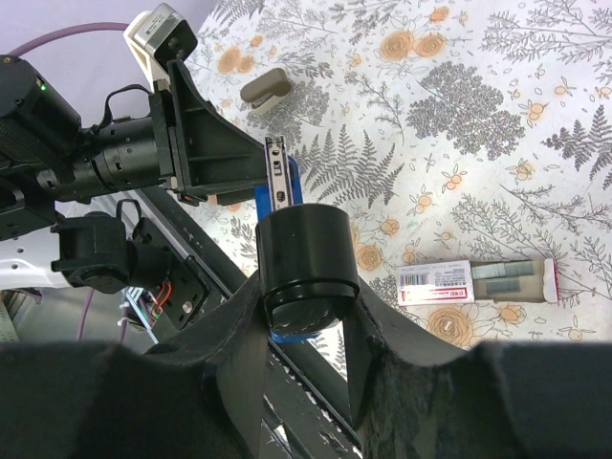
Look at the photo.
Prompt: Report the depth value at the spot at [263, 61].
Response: 550 millimetres

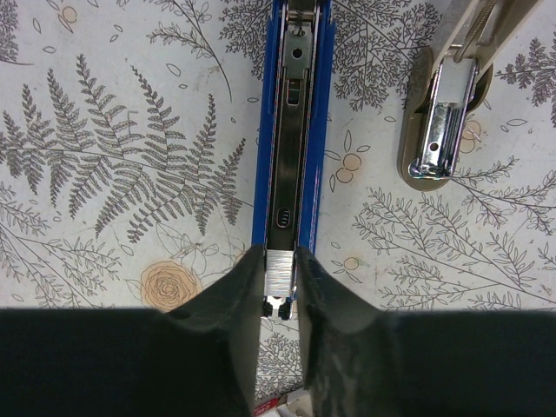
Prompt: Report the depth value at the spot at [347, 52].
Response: 165 millimetres

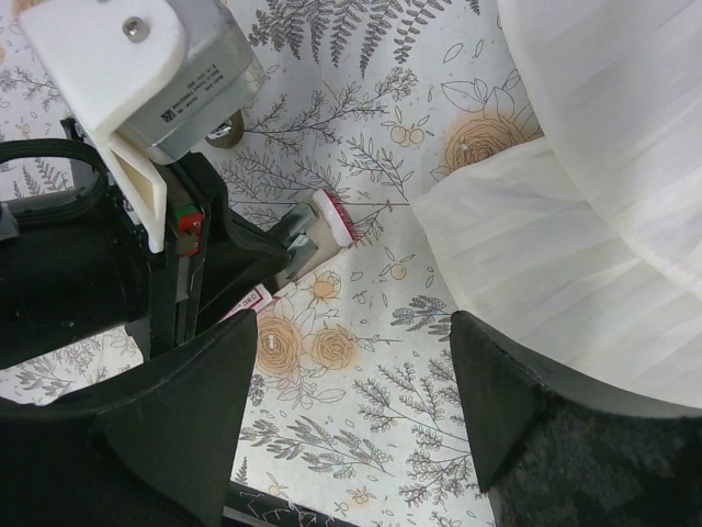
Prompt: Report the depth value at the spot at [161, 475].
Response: 78 millimetres

